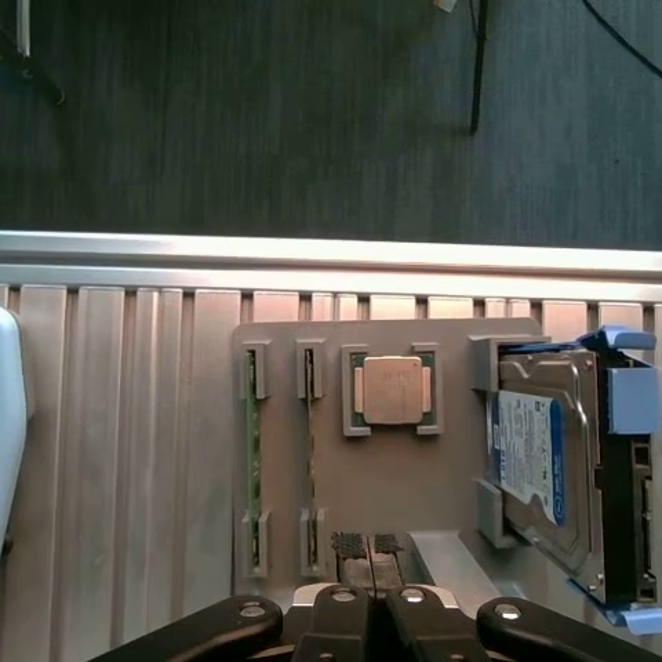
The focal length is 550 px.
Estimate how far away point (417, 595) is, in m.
0.112
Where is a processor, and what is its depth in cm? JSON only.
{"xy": [393, 389], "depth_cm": 34.9}
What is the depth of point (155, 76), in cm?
123.4
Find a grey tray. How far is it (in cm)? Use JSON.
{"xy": [363, 475], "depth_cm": 35.9}
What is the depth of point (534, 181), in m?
1.255
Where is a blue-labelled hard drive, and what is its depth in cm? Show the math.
Pixel: (546, 462)
Endpoints: (572, 578), (575, 340)
Span in the image = sqrt((575 - 572)^2 + (578 - 340)^2) = 238 px
Physical span ≈ 10.5 cm
Depth = focal length * physical span / span in the image = 550 * 10.5 / 238 = 24.3 cm
